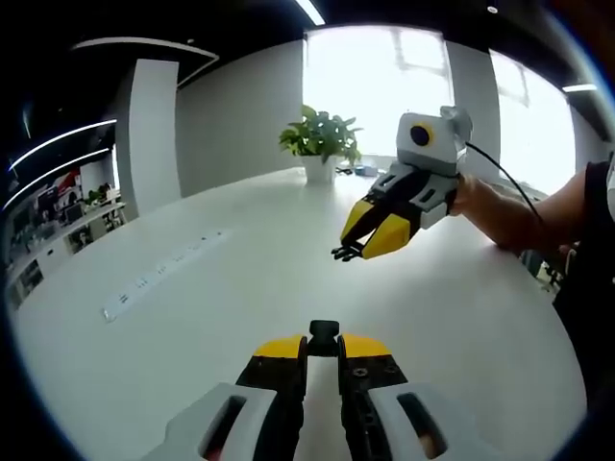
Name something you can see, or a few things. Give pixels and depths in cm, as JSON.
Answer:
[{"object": "white counter", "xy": [240, 279], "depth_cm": 24.9}]

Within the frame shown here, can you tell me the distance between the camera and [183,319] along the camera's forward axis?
0.574 ft

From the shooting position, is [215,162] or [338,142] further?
[215,162]

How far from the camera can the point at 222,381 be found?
0.12 metres

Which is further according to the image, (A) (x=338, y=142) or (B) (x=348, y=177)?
(B) (x=348, y=177)

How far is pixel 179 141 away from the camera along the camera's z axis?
2.50 metres

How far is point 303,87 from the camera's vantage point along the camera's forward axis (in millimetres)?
1871

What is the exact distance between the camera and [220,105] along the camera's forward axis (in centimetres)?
212.3

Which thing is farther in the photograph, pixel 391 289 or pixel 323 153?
pixel 323 153

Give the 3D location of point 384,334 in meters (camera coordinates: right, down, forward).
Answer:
(0.063, 0.086, 0.166)

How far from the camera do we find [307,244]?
13.18 inches

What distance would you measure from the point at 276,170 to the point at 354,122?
1786 millimetres

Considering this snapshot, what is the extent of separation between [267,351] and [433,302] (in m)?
0.19

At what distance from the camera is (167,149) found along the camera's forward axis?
177.7cm

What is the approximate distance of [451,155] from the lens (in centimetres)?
16.1

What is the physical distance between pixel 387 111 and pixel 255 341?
7.771 feet

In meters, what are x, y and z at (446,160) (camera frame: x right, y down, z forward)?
(0.134, -0.083, 0.168)

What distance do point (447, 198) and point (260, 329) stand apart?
0.23 m
